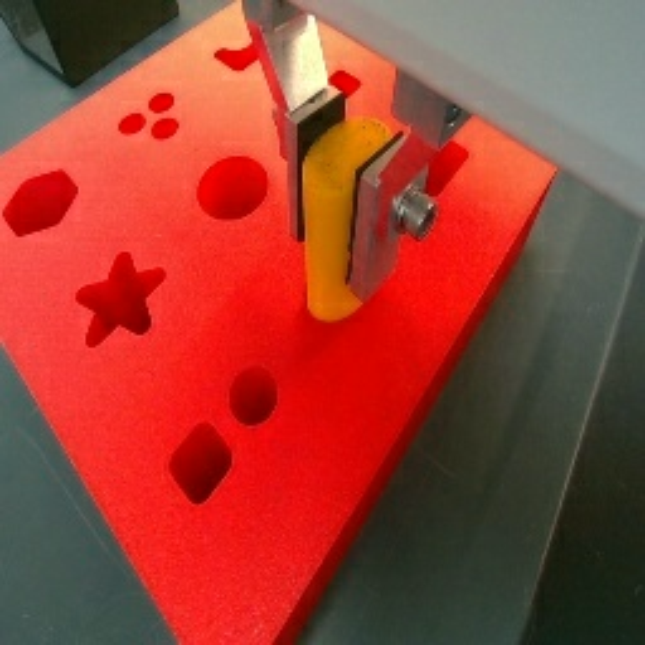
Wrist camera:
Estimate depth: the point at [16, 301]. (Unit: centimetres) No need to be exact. 17 centimetres.
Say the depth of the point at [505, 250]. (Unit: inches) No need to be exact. 7 inches.
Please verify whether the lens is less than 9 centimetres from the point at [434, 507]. No.
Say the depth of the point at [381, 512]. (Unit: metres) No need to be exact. 0.17 metres.
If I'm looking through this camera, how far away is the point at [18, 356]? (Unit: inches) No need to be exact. 6 inches.
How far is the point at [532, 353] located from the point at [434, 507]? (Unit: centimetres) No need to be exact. 9 centimetres.
